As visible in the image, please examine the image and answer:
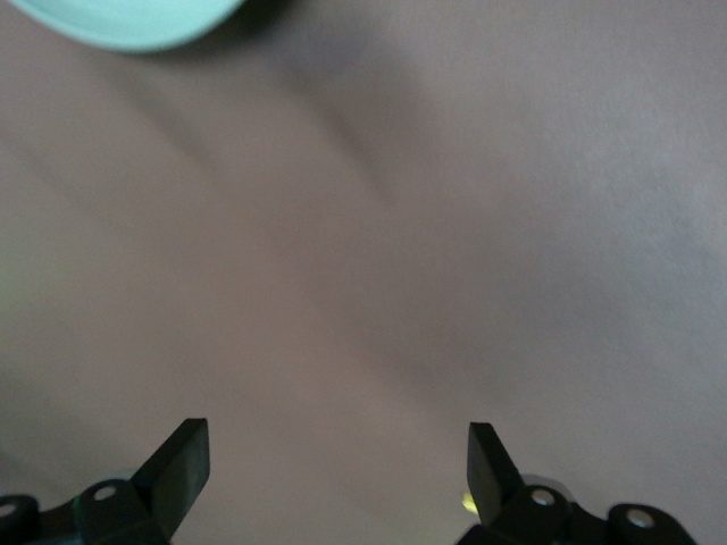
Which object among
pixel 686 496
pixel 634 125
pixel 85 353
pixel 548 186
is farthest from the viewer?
pixel 85 353

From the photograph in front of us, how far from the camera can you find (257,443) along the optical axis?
1.365 feet

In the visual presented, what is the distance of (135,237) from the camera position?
30.7 cm

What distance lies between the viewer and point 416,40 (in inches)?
8.27

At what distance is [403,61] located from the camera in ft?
0.709

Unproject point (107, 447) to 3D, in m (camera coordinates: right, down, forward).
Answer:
(-0.280, 0.184, 0.471)

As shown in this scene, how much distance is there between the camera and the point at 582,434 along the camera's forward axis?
1.087ft

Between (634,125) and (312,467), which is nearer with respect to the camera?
(634,125)

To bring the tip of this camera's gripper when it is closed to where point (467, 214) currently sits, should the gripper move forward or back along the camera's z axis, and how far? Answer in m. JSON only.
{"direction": "forward", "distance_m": 0.089}

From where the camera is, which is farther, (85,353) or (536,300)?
(85,353)

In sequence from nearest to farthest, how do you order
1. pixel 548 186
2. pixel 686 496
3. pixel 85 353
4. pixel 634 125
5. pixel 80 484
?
pixel 634 125 < pixel 548 186 < pixel 686 496 < pixel 85 353 < pixel 80 484

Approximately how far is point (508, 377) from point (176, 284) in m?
0.251

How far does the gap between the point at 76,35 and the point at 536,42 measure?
0.712 ft

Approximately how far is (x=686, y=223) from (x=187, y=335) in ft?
1.130

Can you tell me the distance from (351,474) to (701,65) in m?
0.393

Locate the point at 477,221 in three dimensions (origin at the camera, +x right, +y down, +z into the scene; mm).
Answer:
(64, -32, 255)

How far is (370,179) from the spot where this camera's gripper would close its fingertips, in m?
0.148

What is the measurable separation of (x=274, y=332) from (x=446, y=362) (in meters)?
0.130

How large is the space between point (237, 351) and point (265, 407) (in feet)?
0.212

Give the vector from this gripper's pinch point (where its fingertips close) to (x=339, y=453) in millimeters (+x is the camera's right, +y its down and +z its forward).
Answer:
(-15, 99, 237)

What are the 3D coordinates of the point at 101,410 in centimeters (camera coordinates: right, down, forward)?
(-26.3, 13.2, 43.3)

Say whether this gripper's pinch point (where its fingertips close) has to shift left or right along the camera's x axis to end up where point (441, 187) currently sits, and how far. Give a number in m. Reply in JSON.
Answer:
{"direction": "right", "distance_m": 0.052}

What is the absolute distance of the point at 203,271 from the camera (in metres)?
0.312

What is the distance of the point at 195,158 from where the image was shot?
10.44 inches

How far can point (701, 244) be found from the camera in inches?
9.36

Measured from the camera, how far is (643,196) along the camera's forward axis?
230 millimetres

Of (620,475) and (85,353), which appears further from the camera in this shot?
(85,353)
